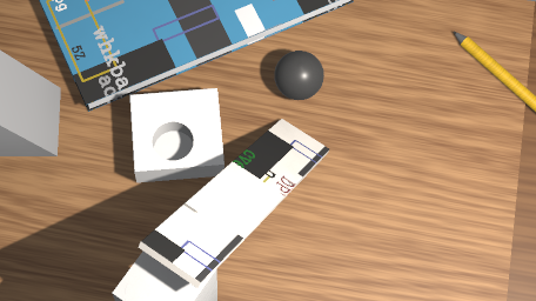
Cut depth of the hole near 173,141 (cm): 2
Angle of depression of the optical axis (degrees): 70
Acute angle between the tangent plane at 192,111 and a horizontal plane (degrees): 0
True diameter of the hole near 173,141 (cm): 3
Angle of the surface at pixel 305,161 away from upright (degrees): 49
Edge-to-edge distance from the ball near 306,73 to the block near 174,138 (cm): 5
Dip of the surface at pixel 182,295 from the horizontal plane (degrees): 0
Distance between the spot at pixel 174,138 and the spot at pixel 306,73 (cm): 12
